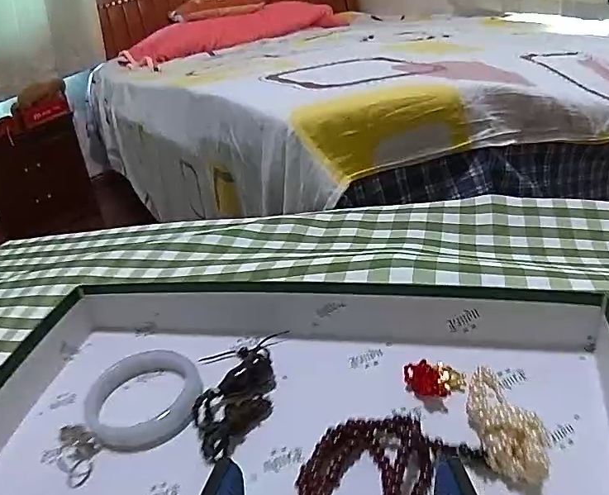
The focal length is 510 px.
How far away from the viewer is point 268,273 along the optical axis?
1.173 ft

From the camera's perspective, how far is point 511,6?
1675mm

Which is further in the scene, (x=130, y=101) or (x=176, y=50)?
(x=176, y=50)

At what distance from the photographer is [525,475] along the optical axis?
0.172 meters

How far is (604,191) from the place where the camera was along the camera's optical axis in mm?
772

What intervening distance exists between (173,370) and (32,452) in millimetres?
96

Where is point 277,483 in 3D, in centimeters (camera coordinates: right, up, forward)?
(-1.3, -10.0, 20.1)

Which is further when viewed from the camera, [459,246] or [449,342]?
[459,246]

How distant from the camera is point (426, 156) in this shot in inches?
22.64

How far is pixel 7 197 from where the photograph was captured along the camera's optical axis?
189.7 cm

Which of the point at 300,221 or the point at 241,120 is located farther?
the point at 241,120

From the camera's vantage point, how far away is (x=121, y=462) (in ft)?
0.735

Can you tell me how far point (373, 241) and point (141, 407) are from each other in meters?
0.231

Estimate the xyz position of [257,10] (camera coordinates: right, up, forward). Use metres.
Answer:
(-0.218, 1.063, 2.089)

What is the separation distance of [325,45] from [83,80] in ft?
4.701

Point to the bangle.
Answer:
[146, 399]

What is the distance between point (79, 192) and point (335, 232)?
1915 millimetres

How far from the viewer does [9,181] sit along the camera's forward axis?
1.878 m
